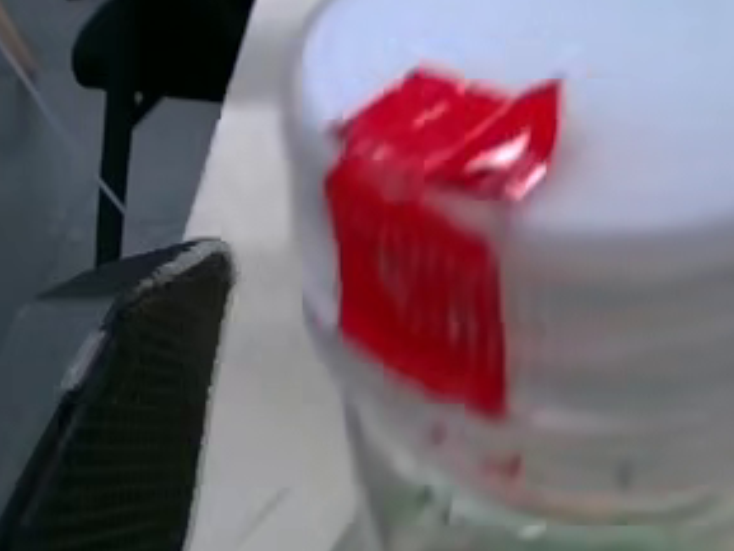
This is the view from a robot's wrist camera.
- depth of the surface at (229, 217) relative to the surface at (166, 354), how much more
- 25.5 centimetres.
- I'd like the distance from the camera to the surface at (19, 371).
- 7.1 centimetres, roughly.
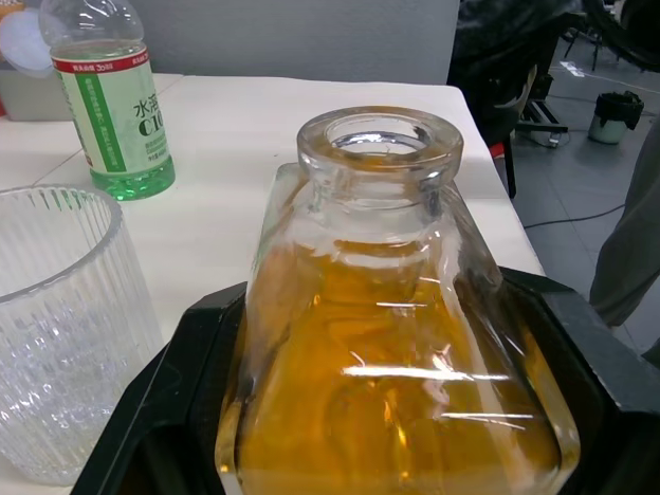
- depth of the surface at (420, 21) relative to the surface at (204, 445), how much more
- 50.5 centimetres.
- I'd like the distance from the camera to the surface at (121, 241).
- 13.2 centimetres, roughly.
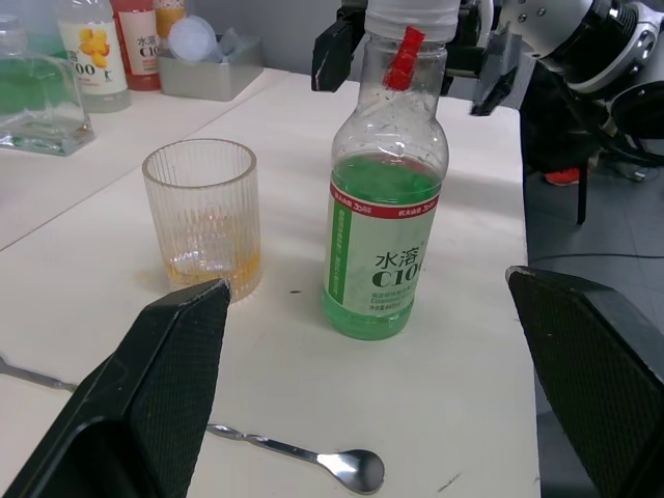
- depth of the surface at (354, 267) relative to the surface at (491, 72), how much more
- 5.3 centimetres.
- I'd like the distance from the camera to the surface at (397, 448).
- 20.7 centimetres, roughly.
